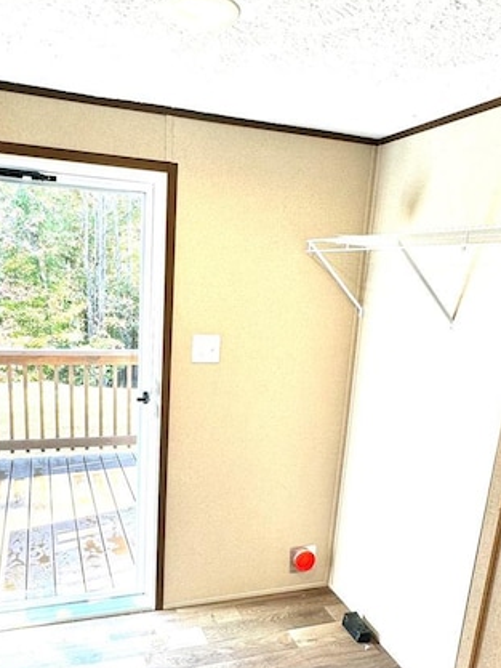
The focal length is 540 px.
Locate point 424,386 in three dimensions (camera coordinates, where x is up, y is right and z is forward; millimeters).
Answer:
(-228, 667, 2124)

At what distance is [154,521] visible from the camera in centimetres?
230

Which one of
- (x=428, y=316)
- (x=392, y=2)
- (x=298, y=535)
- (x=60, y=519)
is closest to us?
(x=392, y=2)

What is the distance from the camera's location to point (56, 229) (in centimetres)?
388

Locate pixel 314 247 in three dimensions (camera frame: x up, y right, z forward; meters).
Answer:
(0.34, 0.26, 2.43)

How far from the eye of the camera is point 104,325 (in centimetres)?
427

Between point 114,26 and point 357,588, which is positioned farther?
point 357,588

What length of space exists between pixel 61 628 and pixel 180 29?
2.27m

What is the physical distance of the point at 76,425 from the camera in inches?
171

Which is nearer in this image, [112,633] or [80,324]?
[112,633]

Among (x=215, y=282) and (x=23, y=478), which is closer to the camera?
(x=215, y=282)

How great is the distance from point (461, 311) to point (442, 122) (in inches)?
27.8

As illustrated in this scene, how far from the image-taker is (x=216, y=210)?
2.27 metres

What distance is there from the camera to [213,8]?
136cm

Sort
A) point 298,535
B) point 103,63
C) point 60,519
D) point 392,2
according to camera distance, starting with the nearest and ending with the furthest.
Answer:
1. point 392,2
2. point 103,63
3. point 298,535
4. point 60,519

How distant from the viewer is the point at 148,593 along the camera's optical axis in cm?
240

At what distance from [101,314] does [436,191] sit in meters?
2.80

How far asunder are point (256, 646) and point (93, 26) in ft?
7.43

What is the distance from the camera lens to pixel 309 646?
219 centimetres

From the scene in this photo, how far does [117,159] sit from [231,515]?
5.16 ft

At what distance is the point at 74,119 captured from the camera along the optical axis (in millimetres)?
2055

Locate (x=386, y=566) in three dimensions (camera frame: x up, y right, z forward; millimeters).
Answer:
(-1026, 587, 2251)

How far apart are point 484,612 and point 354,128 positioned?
2.04 metres
